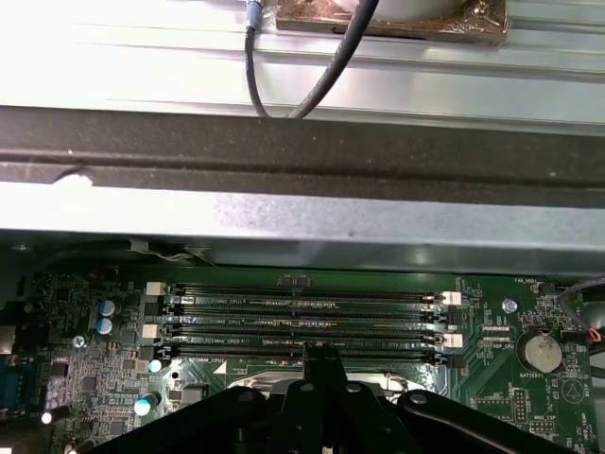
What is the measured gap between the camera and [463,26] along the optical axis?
25.6 centimetres

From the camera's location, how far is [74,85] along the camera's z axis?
244 mm

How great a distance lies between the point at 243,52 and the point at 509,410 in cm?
27.1

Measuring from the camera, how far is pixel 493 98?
0.262m

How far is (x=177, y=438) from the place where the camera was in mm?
84

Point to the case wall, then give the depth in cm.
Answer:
(302,227), 5.7 cm

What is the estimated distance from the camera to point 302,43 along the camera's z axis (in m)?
0.259

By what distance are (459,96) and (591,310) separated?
0.161 metres

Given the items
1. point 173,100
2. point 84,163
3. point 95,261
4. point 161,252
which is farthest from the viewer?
point 173,100

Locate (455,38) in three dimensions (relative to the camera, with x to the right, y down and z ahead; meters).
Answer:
(0.108, -0.137, 0.260)

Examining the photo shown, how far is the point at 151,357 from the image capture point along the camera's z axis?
0.584ft

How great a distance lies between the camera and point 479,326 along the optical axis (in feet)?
0.676

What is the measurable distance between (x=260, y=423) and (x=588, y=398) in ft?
0.653

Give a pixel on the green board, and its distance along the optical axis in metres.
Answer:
(76,378), 0.192 metres

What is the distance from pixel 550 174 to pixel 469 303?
0.167m

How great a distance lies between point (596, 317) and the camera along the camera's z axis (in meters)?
0.226

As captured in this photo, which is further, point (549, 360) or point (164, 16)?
point (164, 16)

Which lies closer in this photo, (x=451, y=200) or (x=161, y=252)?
(x=451, y=200)

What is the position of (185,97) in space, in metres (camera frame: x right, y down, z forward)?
(-0.076, -0.090, 0.246)
